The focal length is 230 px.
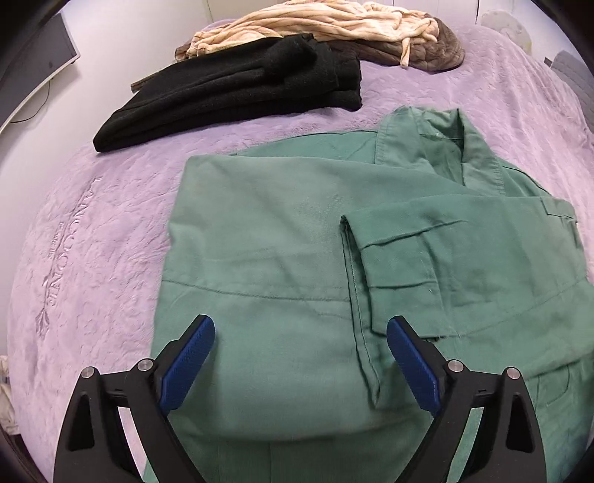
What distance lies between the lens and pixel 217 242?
15.4 centimetres

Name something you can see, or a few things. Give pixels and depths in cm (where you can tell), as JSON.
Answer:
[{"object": "sleeve", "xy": [401, 259], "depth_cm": 14.4}, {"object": "green collared garment", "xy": [266, 238], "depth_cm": 15.5}, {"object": "purple bedspread", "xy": [92, 223]}, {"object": "folded black garment", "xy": [238, 82], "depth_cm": 21.7}]

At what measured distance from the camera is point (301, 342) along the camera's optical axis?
0.422 ft

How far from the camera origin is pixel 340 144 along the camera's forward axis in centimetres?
19.1

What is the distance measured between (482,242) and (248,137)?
252mm

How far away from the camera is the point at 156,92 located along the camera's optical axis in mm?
276

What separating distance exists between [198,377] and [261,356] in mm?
42

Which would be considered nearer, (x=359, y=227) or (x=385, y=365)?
(x=385, y=365)

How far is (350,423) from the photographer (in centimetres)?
10.6

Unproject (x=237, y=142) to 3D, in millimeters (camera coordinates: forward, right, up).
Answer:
(223, -66, 121)

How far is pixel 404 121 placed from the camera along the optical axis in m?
0.191

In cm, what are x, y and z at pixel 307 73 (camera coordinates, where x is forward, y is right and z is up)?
(20.2, 1.0, 20.4)

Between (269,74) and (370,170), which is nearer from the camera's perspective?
(370,170)

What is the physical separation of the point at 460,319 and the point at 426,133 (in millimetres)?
200

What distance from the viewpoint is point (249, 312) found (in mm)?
135

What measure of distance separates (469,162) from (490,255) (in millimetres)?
124

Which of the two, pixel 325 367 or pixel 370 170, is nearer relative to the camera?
pixel 325 367

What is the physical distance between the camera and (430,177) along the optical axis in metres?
0.168
